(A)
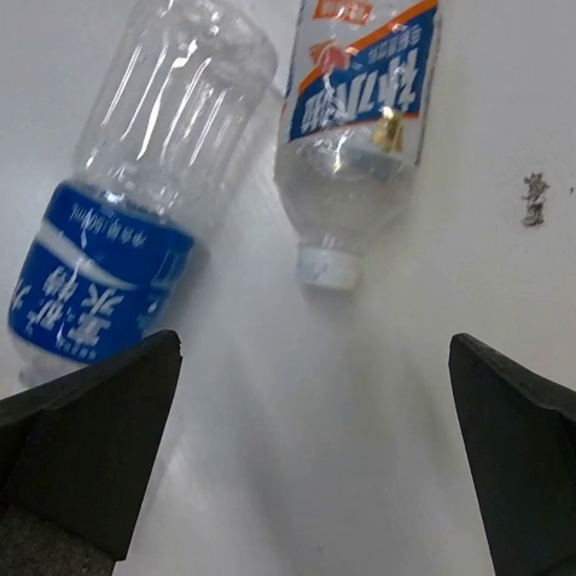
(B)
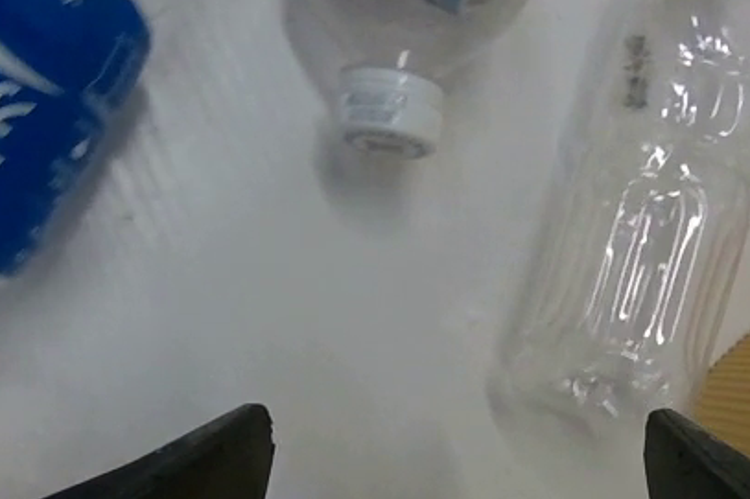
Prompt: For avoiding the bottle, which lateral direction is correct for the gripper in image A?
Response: right

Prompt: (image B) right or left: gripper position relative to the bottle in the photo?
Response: left

